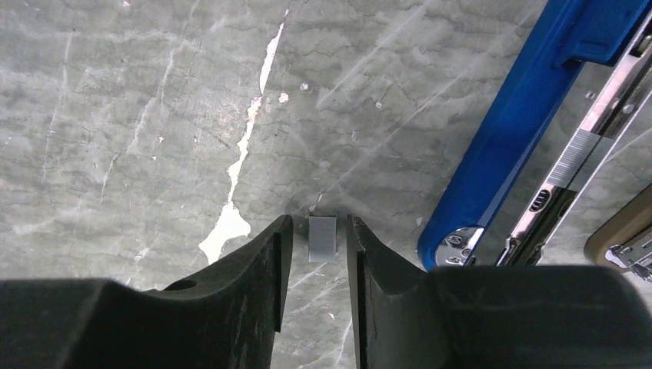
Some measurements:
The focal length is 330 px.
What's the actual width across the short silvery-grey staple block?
Approximately 0.013 metres
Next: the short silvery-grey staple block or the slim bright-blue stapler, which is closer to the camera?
The slim bright-blue stapler
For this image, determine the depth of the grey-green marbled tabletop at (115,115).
Approximately 0.127 metres
